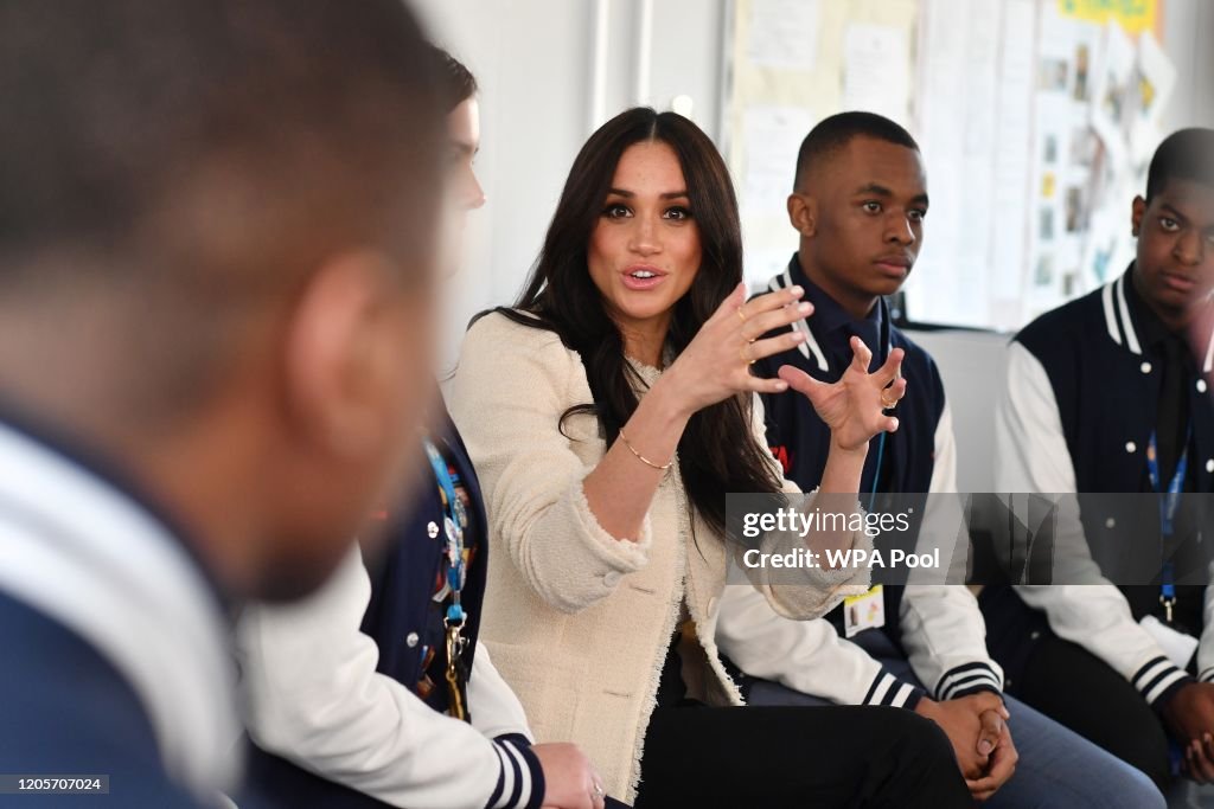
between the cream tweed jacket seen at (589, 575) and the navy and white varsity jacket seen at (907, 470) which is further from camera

the navy and white varsity jacket

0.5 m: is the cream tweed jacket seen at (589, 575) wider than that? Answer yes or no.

no

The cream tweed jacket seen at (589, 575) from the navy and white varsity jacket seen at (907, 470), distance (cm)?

85.8 cm

